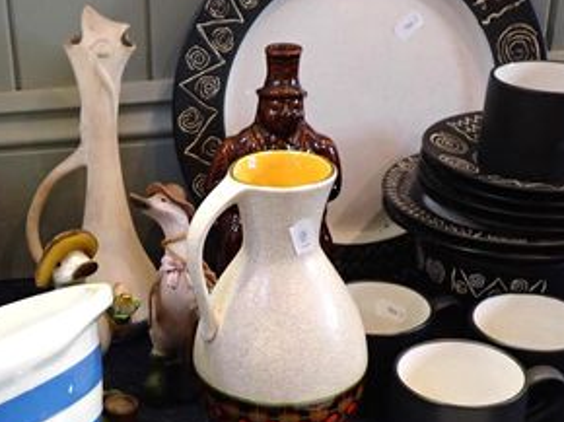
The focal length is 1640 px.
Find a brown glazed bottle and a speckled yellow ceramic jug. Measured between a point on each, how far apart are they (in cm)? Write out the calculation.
Brown glazed bottle: pixel (269, 137), depth ≈ 117.3 cm
Speckled yellow ceramic jug: pixel (277, 314), depth ≈ 104.5 cm
Gap across the image ≈ 12.8 cm
Depth gap = 117.3 - 104.5 = 12.8 cm
Distance = sqrt(gap across the image^2 + depth gap^2) = sqrt(12.8^2 + 12.8^2) = 18.1 cm
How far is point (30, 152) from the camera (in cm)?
132.2
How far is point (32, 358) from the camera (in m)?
0.944
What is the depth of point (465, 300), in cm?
118.5
